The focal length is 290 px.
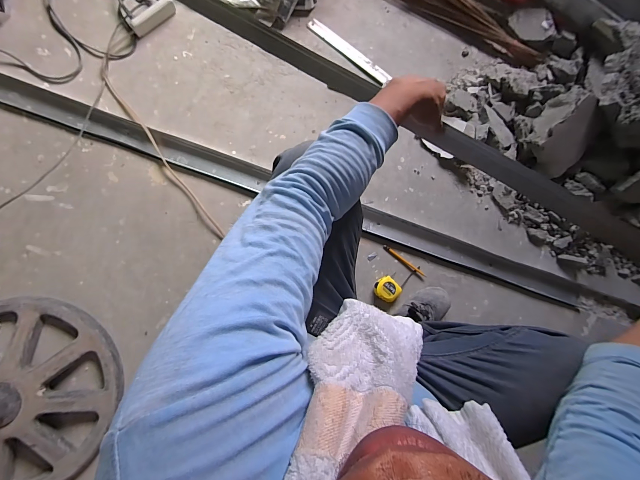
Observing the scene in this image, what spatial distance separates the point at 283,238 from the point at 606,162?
1.088 metres

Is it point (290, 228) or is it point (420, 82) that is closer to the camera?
point (290, 228)

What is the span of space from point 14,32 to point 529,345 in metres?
1.446

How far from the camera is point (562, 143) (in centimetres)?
84.1

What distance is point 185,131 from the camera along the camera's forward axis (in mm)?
853

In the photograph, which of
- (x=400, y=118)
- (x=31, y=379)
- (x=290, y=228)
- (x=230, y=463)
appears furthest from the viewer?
(x=31, y=379)

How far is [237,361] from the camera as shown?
0.171 meters

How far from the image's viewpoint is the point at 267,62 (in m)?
0.892

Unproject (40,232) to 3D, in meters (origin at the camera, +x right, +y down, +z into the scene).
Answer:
(-0.749, -0.020, 0.776)

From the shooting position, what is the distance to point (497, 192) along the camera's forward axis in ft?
3.032

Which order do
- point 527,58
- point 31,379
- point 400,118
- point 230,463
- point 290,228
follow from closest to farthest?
1. point 230,463
2. point 290,228
3. point 400,118
4. point 31,379
5. point 527,58

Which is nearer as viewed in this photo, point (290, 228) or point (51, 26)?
point (290, 228)

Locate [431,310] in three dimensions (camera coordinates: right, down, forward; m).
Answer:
(0.323, 0.205, 0.841)

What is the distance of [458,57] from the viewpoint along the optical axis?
0.960 metres

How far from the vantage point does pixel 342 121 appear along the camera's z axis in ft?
1.244

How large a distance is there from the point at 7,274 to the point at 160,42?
762 mm

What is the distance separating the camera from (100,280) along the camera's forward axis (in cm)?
79.0

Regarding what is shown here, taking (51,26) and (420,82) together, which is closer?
(420,82)

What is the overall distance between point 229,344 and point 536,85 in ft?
3.852

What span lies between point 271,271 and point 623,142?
1078 mm

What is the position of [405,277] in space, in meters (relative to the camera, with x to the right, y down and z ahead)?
(0.262, 0.117, 0.894)

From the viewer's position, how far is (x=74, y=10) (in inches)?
32.77

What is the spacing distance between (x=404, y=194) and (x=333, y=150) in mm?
614
